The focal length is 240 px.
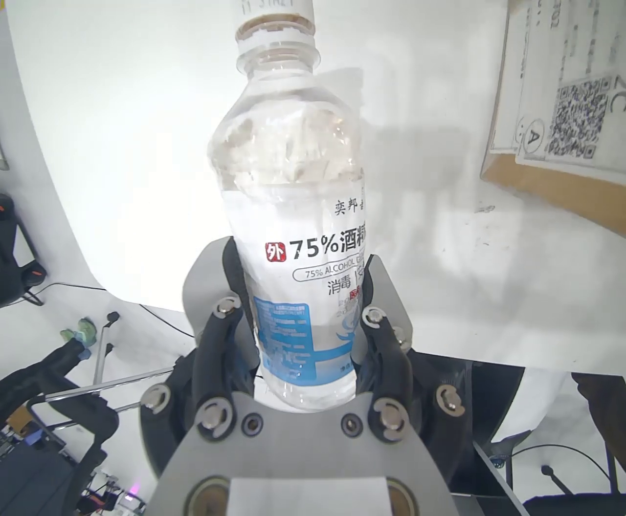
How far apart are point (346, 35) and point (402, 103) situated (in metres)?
0.053

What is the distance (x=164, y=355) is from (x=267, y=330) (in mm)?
1664

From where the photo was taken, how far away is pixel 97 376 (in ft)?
3.640

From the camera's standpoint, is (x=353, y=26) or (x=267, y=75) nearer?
(x=267, y=75)

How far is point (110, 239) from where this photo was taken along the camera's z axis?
262mm

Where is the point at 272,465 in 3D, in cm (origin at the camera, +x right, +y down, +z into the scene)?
(-0.7, 4.7, 5.1)

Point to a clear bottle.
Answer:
(293, 194)

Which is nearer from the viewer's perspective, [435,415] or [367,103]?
[435,415]

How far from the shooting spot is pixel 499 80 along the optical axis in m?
0.127

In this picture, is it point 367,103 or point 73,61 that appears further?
point 73,61

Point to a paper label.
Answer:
(552,96)

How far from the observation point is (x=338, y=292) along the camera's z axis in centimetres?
10.0

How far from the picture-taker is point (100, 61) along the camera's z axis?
17.3 centimetres

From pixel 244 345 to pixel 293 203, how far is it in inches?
2.29

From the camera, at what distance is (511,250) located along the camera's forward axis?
17.1 cm

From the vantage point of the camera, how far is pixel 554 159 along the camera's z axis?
0.277 ft

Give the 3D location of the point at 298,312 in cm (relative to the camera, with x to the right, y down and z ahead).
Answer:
(-0.3, 2.2, 10.0)

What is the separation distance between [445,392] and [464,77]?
0.171 meters

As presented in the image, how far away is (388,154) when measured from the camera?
16.1 cm
